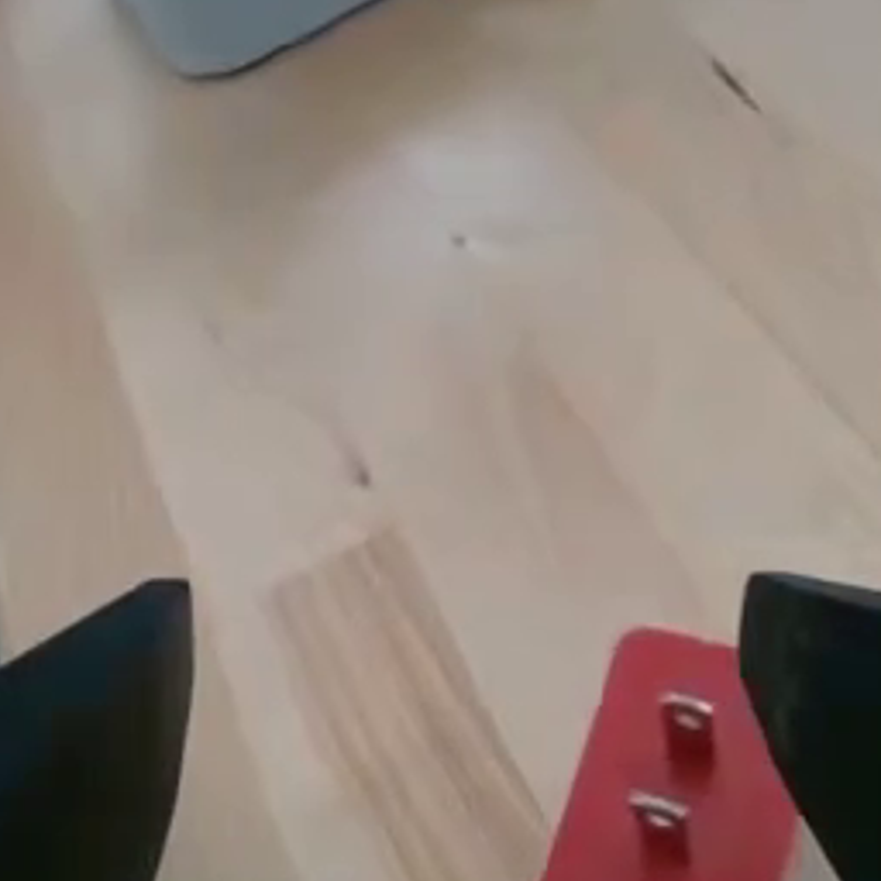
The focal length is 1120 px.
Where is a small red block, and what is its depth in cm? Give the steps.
Pixel: (676, 827)
Edge pixels: (574, 789), (787, 858)
Apparent size = √((787 - 574)² + (858 - 789)²) = 224 px
Actual size ≈ 2.7 cm
Depth = focal length × actual size / apparent size = 1120 × 2.7 / 224 = 13.5 cm
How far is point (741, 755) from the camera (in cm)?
14.4
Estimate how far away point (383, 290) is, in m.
0.294
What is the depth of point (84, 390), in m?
0.303
